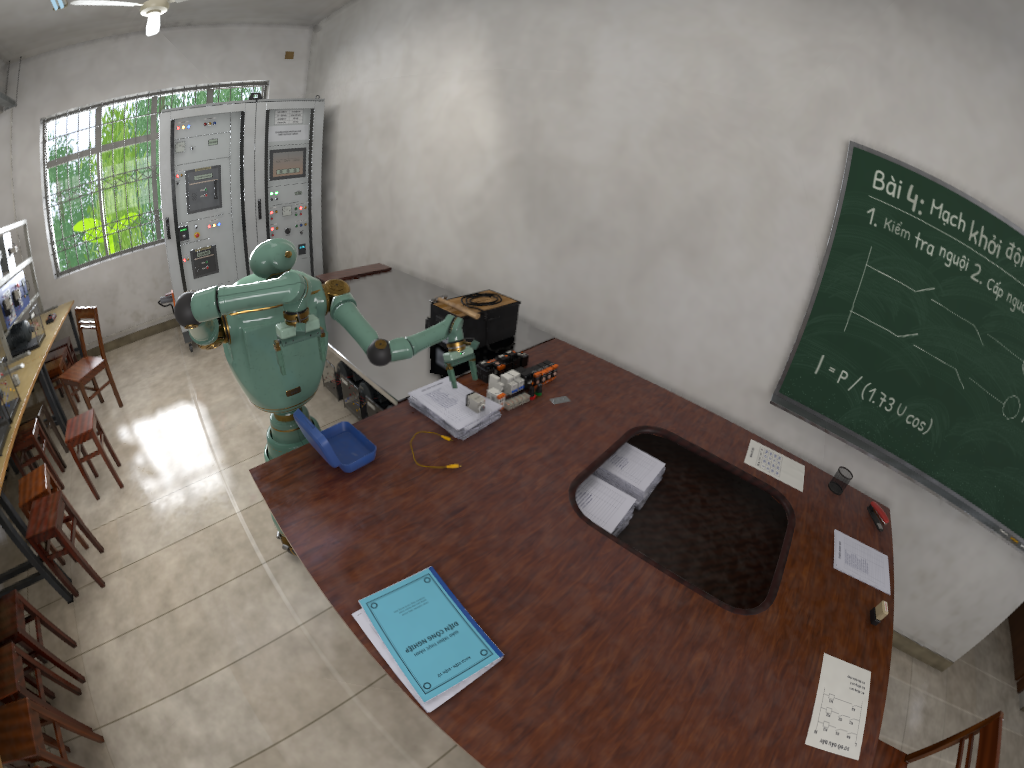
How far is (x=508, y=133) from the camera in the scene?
1992 mm

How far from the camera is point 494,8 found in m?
1.675

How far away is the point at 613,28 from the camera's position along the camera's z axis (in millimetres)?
1355

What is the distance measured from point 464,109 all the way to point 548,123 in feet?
2.263

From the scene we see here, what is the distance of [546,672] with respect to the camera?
0.725 meters

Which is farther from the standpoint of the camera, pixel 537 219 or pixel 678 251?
pixel 537 219

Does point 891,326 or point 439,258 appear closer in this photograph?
point 891,326

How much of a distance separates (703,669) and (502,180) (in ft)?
7.934

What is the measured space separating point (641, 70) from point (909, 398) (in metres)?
1.850

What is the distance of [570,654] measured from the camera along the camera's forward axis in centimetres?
76.8

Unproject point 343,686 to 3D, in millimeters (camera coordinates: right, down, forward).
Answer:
(-656, 1179, 1152)

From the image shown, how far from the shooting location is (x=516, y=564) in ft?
3.222

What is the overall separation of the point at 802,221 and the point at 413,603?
1856 mm

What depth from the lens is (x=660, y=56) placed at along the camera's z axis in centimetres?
129.5

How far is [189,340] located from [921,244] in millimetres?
5112

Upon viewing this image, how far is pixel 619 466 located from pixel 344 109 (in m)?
3.879

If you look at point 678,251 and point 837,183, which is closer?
point 837,183

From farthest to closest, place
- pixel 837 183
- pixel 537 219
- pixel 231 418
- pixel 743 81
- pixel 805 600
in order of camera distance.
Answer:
1. pixel 231 418
2. pixel 537 219
3. pixel 743 81
4. pixel 837 183
5. pixel 805 600

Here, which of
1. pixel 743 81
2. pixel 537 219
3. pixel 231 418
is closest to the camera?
pixel 743 81

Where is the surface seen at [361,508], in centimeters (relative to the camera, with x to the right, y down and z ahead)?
(-43.8, 36.2, 107.2)

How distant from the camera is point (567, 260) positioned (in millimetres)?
2053

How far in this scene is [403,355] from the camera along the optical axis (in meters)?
1.289

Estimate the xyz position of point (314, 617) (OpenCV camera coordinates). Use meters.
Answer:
(-0.856, 1.012, 1.385)
